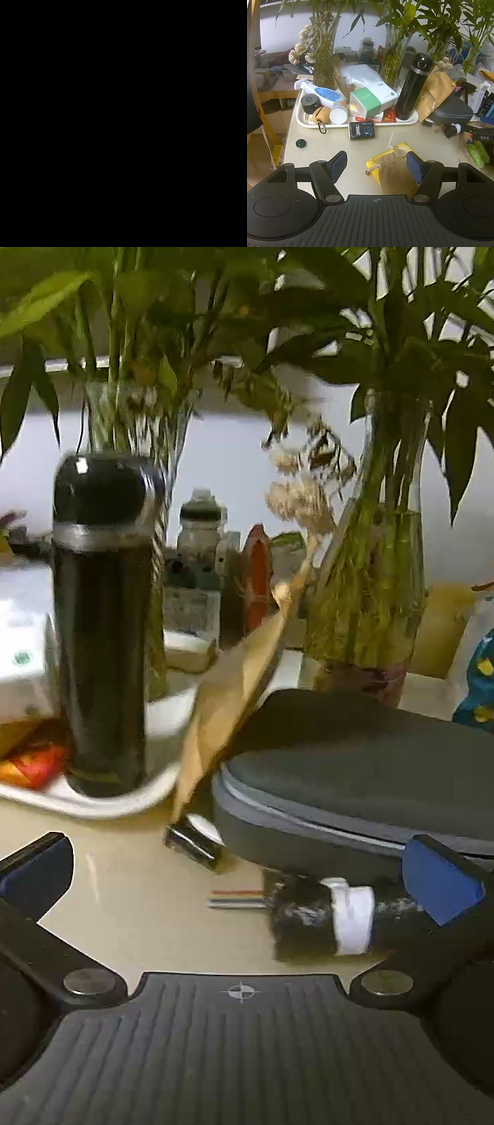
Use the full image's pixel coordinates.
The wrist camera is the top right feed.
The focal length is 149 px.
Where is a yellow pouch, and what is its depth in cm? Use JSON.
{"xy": [374, 167], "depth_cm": 33.6}
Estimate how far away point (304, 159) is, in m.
0.350
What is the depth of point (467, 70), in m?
0.665
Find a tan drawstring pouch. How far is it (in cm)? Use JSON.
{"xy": [394, 173], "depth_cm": 32.7}
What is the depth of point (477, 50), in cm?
58.6
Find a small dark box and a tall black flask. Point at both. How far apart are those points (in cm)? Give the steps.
Small dark box: pixel (361, 131), depth ≈ 42.0 cm
Tall black flask: pixel (411, 87), depth ≈ 45.1 cm
Offset across the image ≈ 20.4 cm
Depth offset = 45.1 - 42.0 = 3.1 cm
Straight-line distance = √(offset across the image² + depth offset²) = √(20.4² + 3.1²) = 20.6 cm
